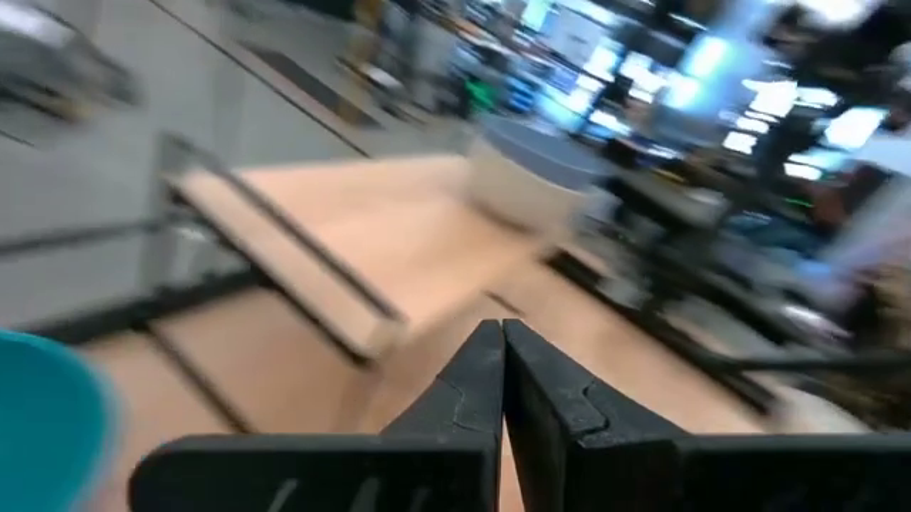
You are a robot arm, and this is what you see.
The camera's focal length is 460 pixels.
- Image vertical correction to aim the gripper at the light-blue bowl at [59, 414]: down
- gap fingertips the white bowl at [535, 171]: 36.3 cm
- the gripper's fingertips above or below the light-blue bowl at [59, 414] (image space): above
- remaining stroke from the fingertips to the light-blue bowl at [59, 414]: 12.2 cm
